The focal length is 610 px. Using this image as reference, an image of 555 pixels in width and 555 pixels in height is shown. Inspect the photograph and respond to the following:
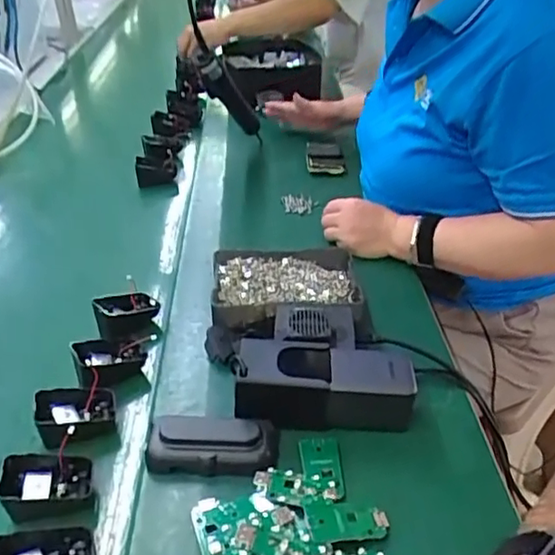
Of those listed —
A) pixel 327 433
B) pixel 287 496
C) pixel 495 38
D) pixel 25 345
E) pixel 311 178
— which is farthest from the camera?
pixel 25 345

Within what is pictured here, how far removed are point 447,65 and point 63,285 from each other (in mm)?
751

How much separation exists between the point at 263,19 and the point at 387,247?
1.073 m

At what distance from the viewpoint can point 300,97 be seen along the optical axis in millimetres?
1142

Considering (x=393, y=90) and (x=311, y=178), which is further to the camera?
(x=311, y=178)

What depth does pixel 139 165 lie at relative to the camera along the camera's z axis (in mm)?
976

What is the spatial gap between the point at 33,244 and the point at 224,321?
1.832ft

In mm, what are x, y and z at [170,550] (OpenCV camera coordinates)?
(-79, 203, 453)

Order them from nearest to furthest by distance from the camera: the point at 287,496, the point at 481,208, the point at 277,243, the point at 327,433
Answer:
the point at 287,496 → the point at 327,433 → the point at 481,208 → the point at 277,243

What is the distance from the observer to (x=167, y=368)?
0.610 metres

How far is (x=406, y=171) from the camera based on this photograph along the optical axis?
746 millimetres

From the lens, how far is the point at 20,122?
1254 mm

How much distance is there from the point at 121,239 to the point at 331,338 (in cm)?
59.6

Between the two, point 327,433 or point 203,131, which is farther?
point 203,131

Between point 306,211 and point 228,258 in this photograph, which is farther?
point 306,211

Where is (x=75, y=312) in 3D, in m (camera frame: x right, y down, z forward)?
(-0.374, 0.065, 1.136)

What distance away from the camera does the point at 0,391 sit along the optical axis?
44.88 inches

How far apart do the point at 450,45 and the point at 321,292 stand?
0.329 metres

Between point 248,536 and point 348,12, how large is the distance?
138.6cm

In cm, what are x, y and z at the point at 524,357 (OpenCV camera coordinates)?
(33.5, 10.9, 82.4)

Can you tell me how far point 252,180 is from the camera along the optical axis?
1013mm

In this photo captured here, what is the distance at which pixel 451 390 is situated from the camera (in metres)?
0.589

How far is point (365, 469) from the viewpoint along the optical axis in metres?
0.531
